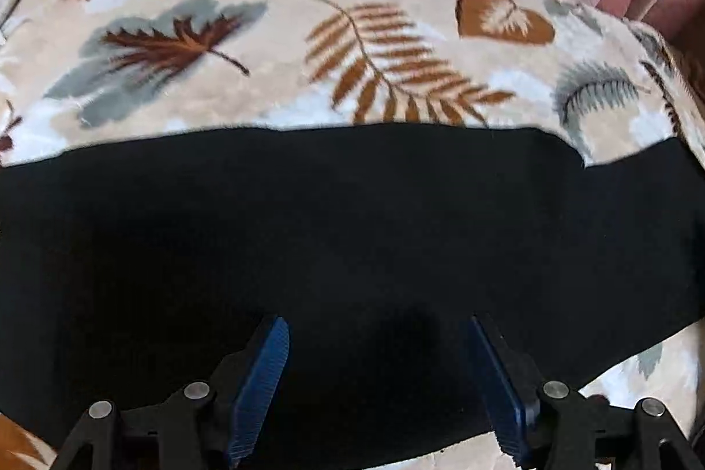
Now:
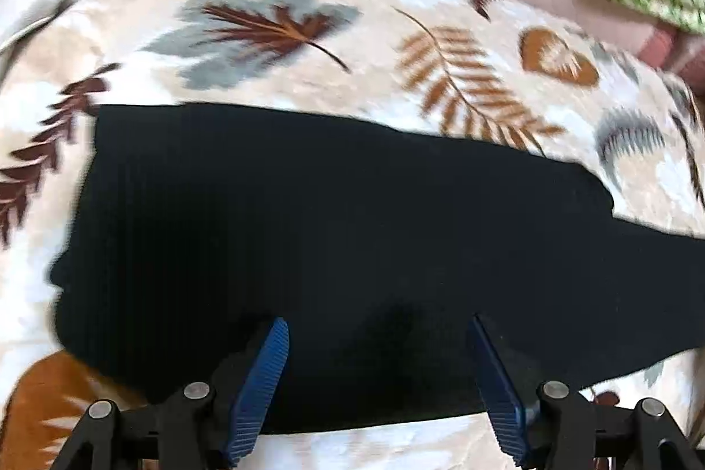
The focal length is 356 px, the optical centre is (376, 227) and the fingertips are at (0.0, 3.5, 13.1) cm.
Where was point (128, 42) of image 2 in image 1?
[35, 91]
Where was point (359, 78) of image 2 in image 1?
[261, 79]
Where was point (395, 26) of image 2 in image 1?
[307, 15]
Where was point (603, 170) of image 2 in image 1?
[565, 133]
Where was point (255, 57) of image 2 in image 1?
[151, 80]
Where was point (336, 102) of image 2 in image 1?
[232, 111]
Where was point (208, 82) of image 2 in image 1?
[101, 118]
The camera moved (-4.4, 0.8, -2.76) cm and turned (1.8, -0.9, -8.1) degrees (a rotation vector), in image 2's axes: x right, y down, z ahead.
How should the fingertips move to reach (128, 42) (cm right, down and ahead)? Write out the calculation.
In image 1: (35, 91)
Lens distortion: too large to triangulate
Depth by eye ≈ 18.1 cm
Right of the camera ≈ -17.6 cm
Down from the camera ≈ -13.1 cm
Offset = (right, down, depth) − fingertips = (-17.6, -13.1, 18.1) − (0.0, 3.5, 13.1) = (-17.6, -16.6, 5.0) cm
Would the fingertips close on that exact spot? no
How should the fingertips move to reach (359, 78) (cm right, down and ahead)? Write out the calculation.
In image 1: (261, 79)
Lens distortion: too large to triangulate
Depth by eye ≈ 23.2 cm
Right of the camera ≈ -1.2 cm
Down from the camera ≈ -10.4 cm
Offset = (right, down, depth) − fingertips = (-1.2, -10.4, 23.2) − (0.0, 3.5, 13.1) = (-1.2, -13.9, 10.1) cm
Would the fingertips close on that exact spot? no
